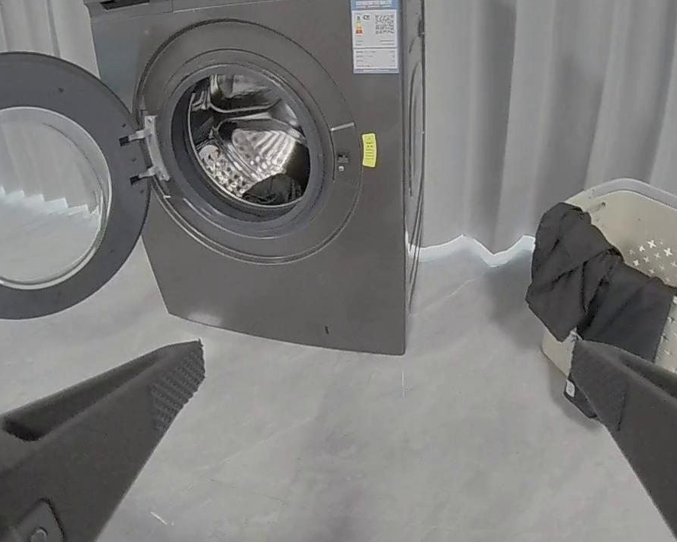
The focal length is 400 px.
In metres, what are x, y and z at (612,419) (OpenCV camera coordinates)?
(0.064, 0.040, 0.085)

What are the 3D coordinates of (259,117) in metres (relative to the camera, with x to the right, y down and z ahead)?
(-0.202, -0.369, 0.922)

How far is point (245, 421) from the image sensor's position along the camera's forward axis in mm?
786

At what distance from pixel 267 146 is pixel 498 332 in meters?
0.723

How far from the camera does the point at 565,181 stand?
927mm

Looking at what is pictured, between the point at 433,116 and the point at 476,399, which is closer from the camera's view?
the point at 476,399

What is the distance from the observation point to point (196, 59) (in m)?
0.575

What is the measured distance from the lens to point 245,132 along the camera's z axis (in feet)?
3.180

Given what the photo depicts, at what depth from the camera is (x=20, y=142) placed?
518mm

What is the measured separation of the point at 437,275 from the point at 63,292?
87.8cm

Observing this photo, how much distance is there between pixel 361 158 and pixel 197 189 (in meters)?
0.358

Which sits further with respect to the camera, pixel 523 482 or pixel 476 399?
pixel 476 399

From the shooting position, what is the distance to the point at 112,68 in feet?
2.044

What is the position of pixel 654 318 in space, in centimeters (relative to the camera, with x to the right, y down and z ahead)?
(44.7, 9.8, 48.5)

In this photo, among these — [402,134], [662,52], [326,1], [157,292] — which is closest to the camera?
[326,1]

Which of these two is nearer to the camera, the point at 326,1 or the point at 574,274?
the point at 326,1

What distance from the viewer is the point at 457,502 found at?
62.3cm

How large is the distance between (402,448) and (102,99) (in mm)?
800

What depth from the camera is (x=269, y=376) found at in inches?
34.27

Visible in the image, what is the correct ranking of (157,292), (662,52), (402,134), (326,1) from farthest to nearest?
(157,292), (662,52), (402,134), (326,1)

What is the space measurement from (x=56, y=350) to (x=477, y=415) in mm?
982

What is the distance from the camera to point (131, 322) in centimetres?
100.7

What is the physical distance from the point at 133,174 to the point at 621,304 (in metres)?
0.853
